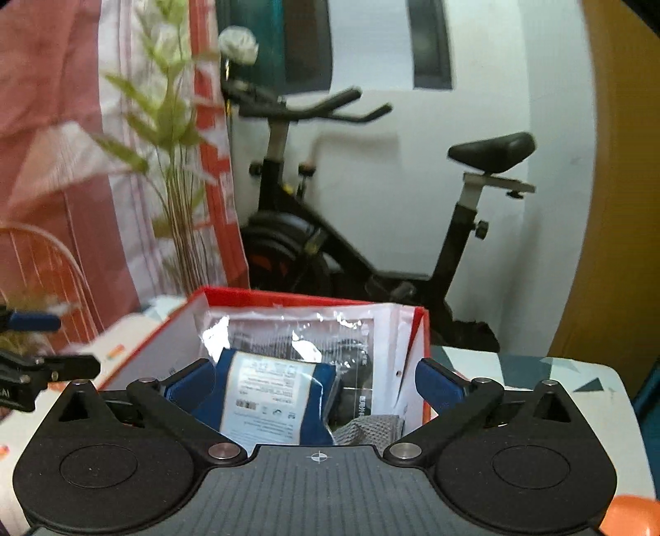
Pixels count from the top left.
Question: Compute the depth of the spot at pixel 259,270 in camera coordinates.
A. 50.9cm
B. 107.4cm
Answer: B

Question: Give an estimate of the distance between the spot at pixel 259,270 and the spot at pixel 284,278.
A. 10.2cm
B. 16.3cm
Answer: A

Question: Is the spot at pixel 538,473 or the spot at pixel 244,273 the nearer one?
A. the spot at pixel 538,473
B. the spot at pixel 244,273
Answer: A

Question: delta depth the spot at pixel 279,85 vs the spot at pixel 290,380?
A. 48.4cm
B. 86.9cm
Answer: B

Question: The spot at pixel 284,421 is how far from the camera?
A. 45.0cm
B. 28.6cm
C. 70.8cm
Answer: B

Question: Give me the depth of the spot at pixel 284,278.
A. 103.8cm
B. 64.9cm
C. 40.6cm
Answer: A

